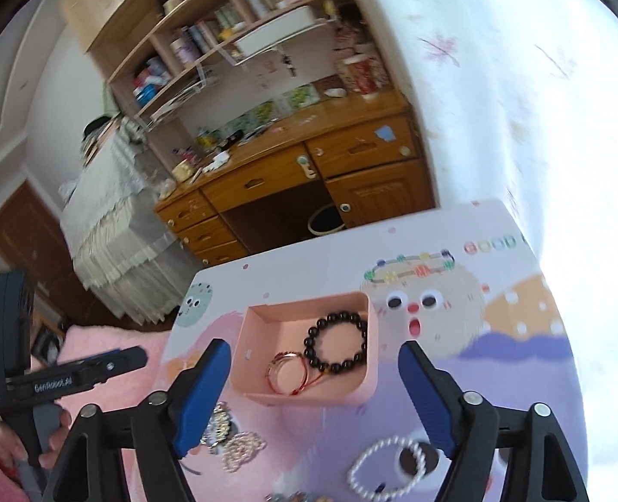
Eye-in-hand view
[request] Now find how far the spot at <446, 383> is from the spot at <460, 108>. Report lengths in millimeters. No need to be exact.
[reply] roughly 410 millimetres
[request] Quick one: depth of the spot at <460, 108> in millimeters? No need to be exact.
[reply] roughly 318 millimetres
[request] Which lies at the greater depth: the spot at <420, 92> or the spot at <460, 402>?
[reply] the spot at <420, 92>
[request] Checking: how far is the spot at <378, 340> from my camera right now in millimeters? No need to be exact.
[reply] roughly 274 millimetres
